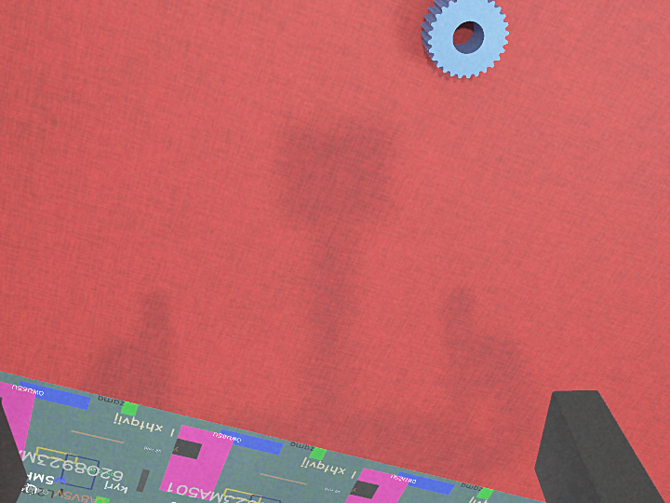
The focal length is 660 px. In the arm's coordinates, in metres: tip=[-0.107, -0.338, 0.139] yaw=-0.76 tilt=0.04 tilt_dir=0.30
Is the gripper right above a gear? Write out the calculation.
Gear: at (474, 47)
Going straight down, the gripper lands at: (292, 136)
Error right in the picture ≈ 0.074 m
Error up in the picture ≈ 0.041 m
Picture right, in the arm's axes = (cos(yaw), sin(yaw)) = (cos(-0.76), sin(-0.76)) = (0.725, -0.689)
Picture up, in the arm's axes = (-sin(yaw), cos(yaw)) = (0.689, 0.725)
Move = error right · picture right + error up · picture up = 0.074 · (0.725, -0.689) + 0.041 · (0.689, 0.725) = (0.082, -0.021) m
Goal = tip + move = (-0.107, -0.338) + (0.082, -0.021) = (-0.025, -0.359) m
Distance to move = √(0.082² + (-0.021)²) = 0.085 m
Lined up (within 0.02 m)? 0.085 ≥ 0.02, so no
